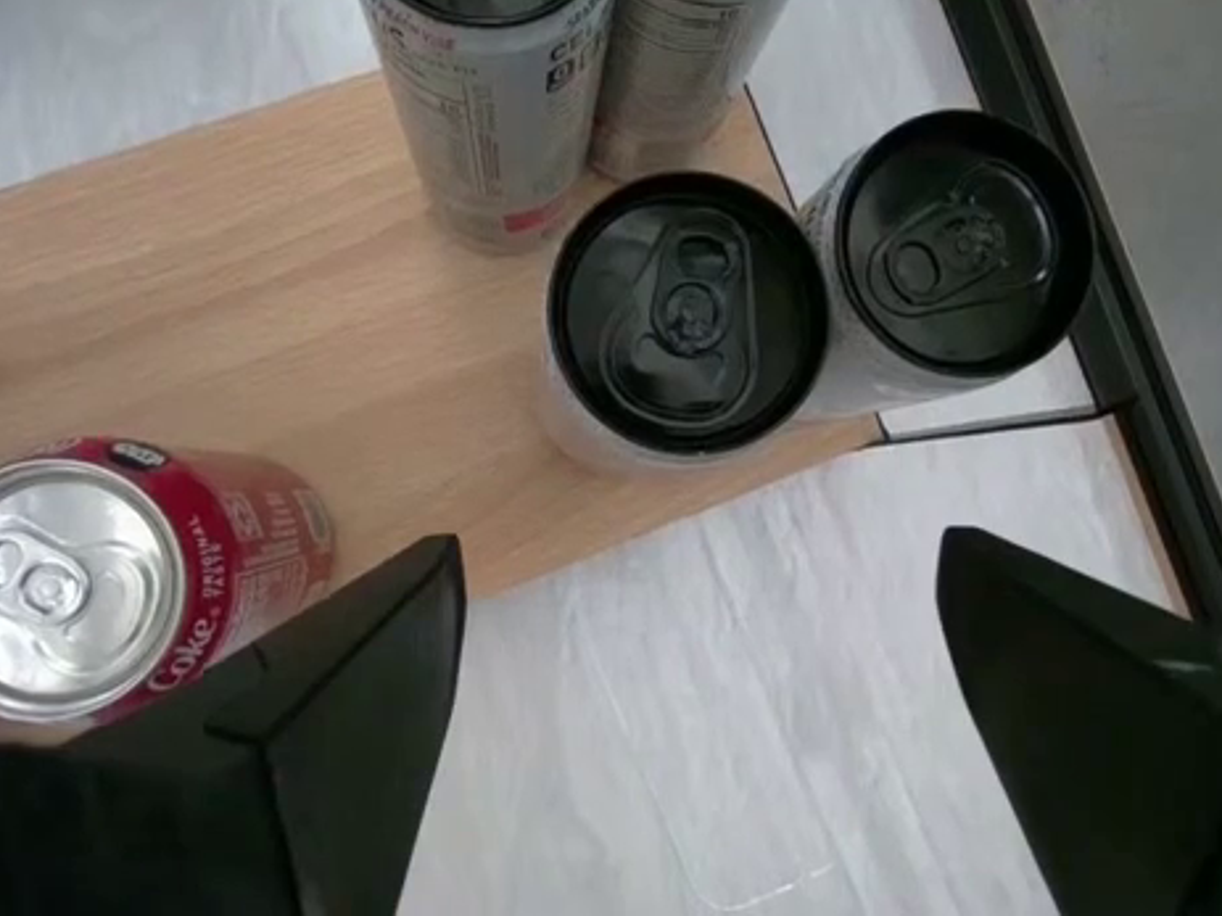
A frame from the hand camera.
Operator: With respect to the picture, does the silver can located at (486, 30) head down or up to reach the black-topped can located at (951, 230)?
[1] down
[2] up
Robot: 1
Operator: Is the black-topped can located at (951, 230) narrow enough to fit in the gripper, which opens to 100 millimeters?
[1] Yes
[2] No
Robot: 1
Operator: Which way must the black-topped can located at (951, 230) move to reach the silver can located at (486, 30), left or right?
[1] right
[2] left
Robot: 2
